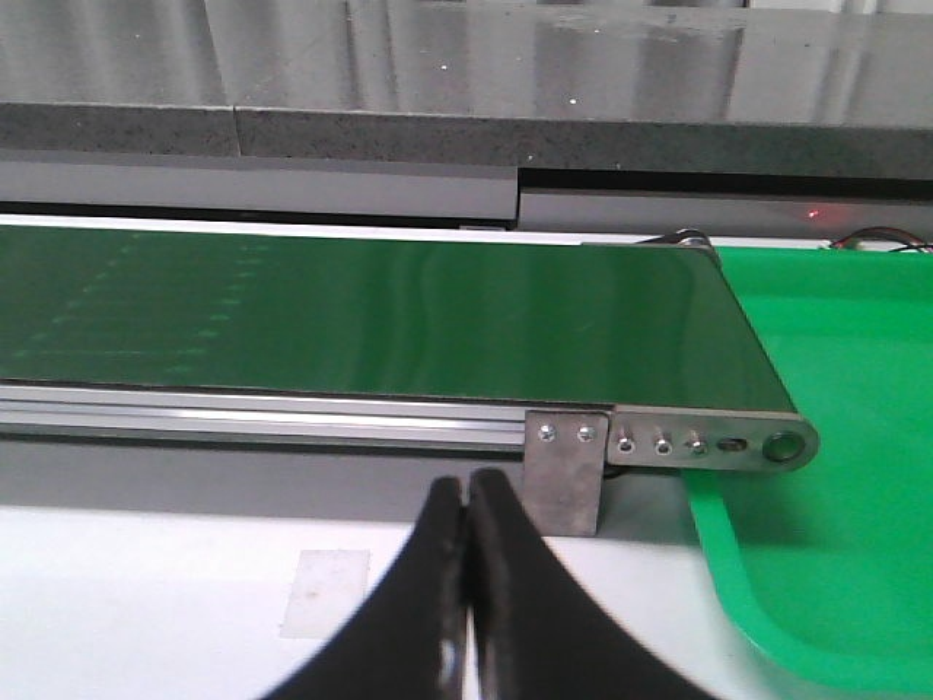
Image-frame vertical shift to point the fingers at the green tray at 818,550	down
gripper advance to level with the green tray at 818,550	6 inches
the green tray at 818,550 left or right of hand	right
